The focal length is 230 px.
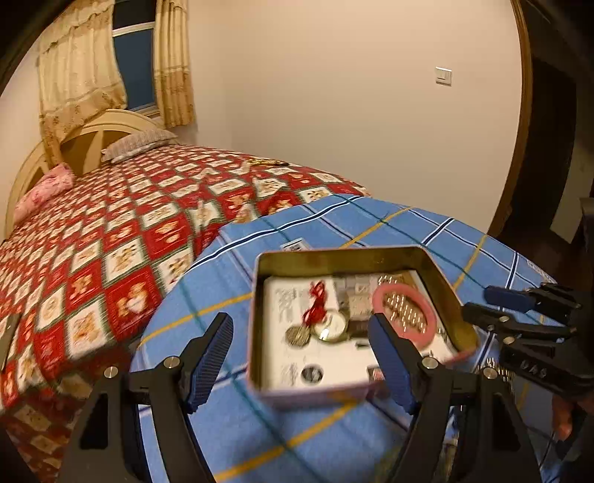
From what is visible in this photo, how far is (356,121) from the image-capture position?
1203 millimetres

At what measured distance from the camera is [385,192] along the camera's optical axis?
1333 millimetres

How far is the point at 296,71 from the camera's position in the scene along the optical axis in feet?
4.099

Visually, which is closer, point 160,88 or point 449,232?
point 449,232

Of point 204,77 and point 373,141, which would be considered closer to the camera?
point 373,141

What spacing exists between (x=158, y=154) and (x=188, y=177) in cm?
77.0

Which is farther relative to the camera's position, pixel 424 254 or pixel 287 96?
pixel 287 96

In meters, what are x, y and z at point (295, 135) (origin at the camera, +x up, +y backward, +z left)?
(0.921, -1.580, 0.026)

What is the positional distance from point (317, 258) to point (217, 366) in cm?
17.8

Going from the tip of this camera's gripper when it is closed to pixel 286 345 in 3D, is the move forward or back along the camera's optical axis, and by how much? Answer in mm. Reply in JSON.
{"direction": "forward", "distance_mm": 74}

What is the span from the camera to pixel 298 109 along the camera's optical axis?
1.430m

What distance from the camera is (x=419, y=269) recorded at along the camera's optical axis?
262mm

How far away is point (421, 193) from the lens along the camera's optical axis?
1165 mm

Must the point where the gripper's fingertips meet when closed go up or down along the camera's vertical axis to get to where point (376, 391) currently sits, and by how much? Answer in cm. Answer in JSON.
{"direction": "down", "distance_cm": 7.0}

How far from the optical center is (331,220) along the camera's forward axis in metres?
0.364

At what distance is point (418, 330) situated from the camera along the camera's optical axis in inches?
7.79

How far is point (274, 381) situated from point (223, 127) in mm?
2495

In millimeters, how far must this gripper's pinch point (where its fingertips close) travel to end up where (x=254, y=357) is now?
62

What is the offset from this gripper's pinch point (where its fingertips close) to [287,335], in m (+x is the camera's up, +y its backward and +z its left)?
(-0.041, -0.079, 0.011)

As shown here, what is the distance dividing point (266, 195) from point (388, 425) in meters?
0.435

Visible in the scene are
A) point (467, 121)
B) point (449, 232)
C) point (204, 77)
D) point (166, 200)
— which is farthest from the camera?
point (204, 77)

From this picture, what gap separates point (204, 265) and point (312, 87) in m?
1.538

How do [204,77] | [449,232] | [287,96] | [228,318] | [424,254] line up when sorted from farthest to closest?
[204,77]
[287,96]
[449,232]
[424,254]
[228,318]

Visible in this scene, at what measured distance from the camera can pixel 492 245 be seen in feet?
1.000

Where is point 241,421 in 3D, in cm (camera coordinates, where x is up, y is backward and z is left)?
(-13.2, -14.4, 4.6)

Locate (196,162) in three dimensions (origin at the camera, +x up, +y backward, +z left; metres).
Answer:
(0.371, -0.782, 0.406)

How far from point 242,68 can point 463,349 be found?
2.356 metres
